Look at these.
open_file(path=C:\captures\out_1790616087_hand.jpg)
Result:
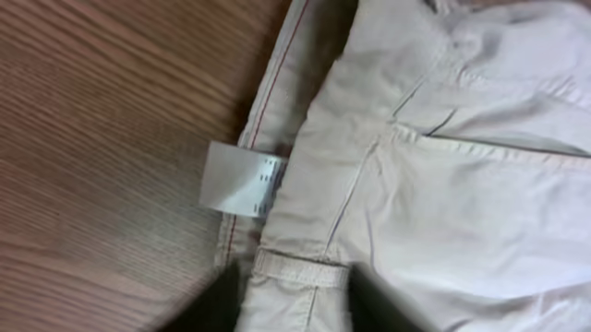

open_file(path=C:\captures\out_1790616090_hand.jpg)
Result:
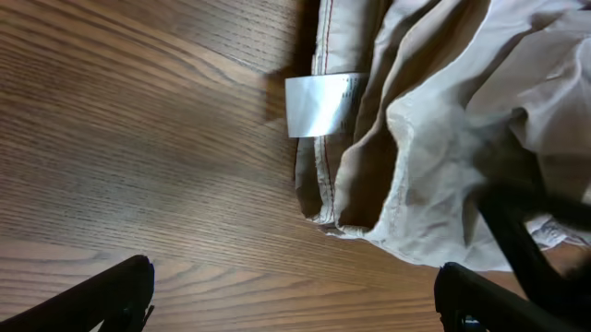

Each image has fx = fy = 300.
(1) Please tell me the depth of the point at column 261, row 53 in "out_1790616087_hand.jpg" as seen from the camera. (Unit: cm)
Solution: 19.6 centimetres.
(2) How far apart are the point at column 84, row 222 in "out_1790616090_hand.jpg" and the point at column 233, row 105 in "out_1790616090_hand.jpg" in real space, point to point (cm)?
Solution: 13.4 centimetres.
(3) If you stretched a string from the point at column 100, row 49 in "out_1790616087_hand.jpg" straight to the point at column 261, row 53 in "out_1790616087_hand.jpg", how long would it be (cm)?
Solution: 10.0 centimetres.
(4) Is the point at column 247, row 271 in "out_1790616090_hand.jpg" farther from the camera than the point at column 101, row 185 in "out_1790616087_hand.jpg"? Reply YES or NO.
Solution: YES.
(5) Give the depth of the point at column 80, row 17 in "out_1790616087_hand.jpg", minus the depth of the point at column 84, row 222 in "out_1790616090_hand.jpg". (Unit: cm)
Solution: -3.2 centimetres.
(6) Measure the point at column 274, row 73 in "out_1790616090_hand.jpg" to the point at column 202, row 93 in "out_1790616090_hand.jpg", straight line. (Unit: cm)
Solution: 5.3 centimetres.
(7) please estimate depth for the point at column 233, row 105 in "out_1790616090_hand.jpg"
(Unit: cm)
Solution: 21.4 centimetres.
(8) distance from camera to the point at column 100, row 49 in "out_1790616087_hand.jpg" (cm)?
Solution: 18.4 centimetres.
